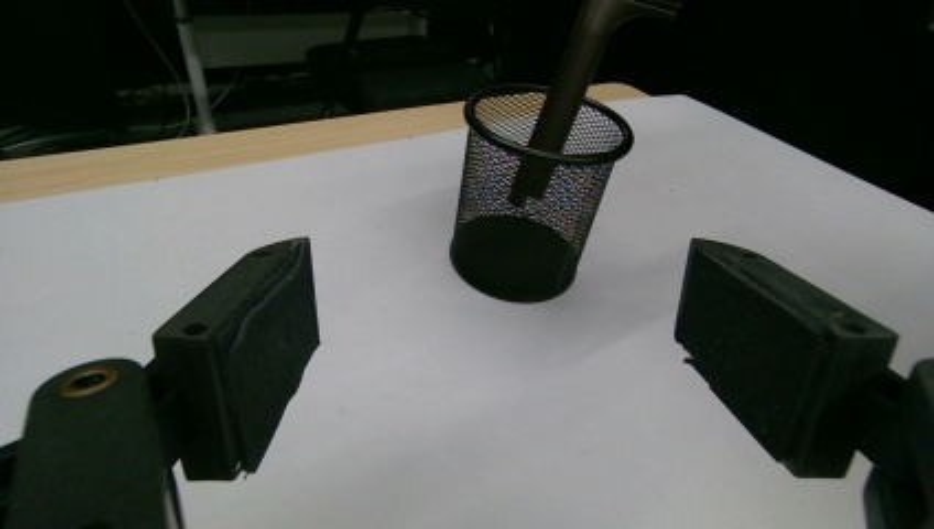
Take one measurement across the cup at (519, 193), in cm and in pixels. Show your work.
Real size ≈ 7.5 cm
Edges: (461, 187), (599, 202)
Size in pixels = sqrt((599 - 461)^2 + (202 - 187)^2) = 139 px
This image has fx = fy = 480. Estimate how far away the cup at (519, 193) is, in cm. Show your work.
Depth = focal length * real size / size in pixels = 480 * 7.5 / 139 = 25.9 cm
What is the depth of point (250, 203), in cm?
32.5
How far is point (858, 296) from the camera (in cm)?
33.4
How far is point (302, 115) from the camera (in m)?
1.791
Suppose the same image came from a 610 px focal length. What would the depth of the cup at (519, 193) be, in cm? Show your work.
Depth = focal length * real size / size in pixels = 610 * 7.5 / 139 = 32.9 cm
